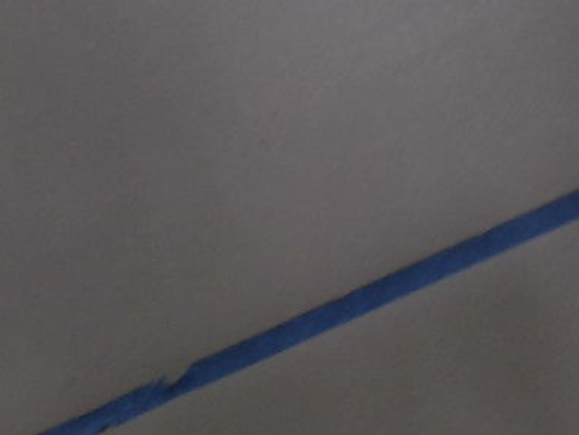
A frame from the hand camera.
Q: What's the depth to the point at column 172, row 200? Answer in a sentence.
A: Seen from the camera, the point at column 172, row 200 lies at a depth of 11.3 inches.
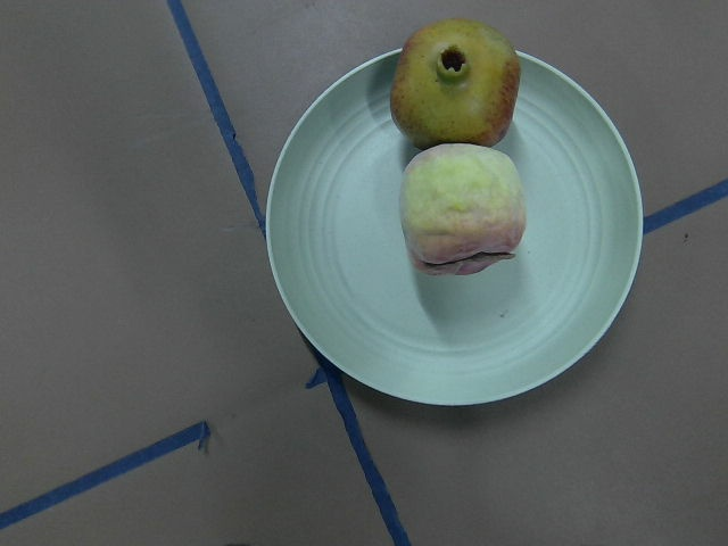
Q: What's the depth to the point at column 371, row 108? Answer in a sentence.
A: Seen from the camera, the point at column 371, row 108 lies at a depth of 13.7 inches.
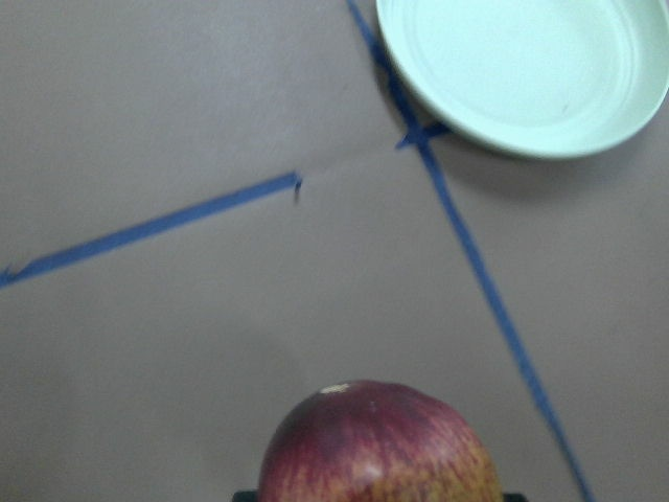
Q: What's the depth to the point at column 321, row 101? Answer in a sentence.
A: Seen from the camera, the point at column 321, row 101 lies at a depth of 13.3 inches.
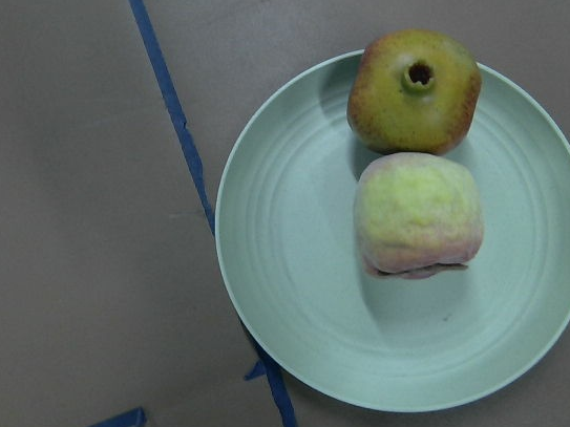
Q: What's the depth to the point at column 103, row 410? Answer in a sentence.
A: Seen from the camera, the point at column 103, row 410 lies at a depth of 12.8 inches.
